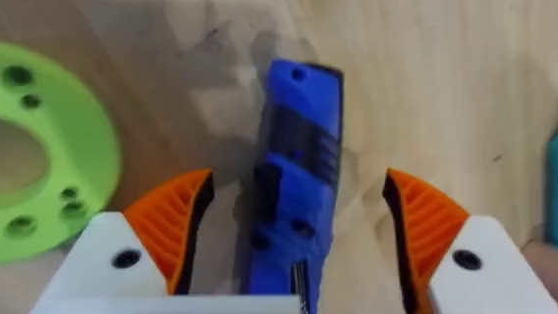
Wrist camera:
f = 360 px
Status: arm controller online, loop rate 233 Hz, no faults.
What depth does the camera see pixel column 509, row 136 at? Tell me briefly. Close to 14.3 inches.
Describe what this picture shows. A gripper with orange and white fingers is over a light wooden surface, with a long blue object with dark markings between the fingers and part of a bright green ring-shaped piece with holes on the left.
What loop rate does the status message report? The reported loop rate is 233 Hz.
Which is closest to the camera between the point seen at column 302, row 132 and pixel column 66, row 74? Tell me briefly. Should be pixel column 66, row 74.
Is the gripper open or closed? It is open.
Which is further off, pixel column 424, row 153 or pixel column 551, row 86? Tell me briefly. That would be pixel column 551, row 86.
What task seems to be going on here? Probably picking up the blue object.
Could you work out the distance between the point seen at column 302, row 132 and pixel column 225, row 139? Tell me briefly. Looks like 1.7 inches.
